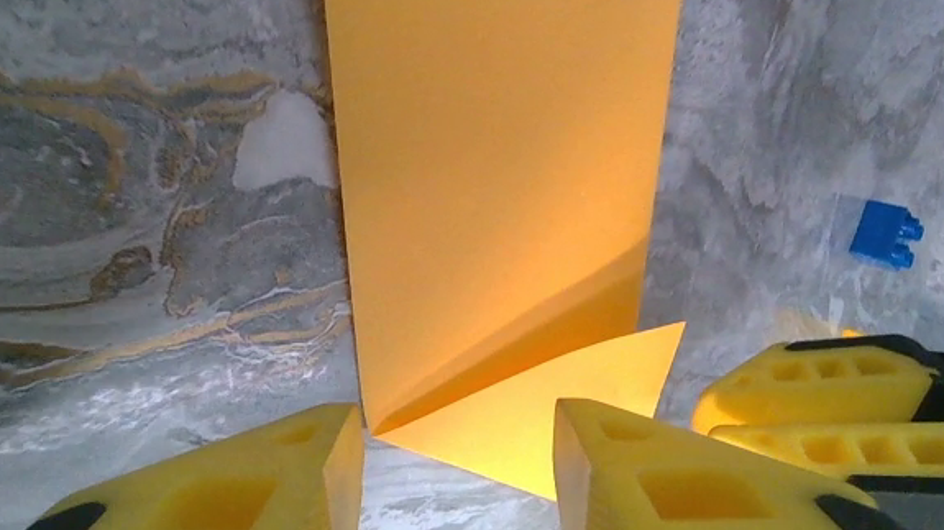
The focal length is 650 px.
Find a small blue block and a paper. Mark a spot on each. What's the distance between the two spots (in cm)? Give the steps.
Small blue block: at (887, 225), depth ≈ 34.7 cm
Paper: at (504, 56), depth ≈ 13.9 cm
Gap in the image plane ≈ 23.2 cm
Depth gap = 34.7 - 13.9 = 20.8 cm
Total distance = sqrt(gap in the image plane^2 + depth gap^2) = sqrt(23.2^2 + 20.8^2) = 31.2 cm
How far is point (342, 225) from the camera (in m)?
0.126
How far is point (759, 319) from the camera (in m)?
0.288
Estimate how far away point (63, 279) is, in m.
0.095
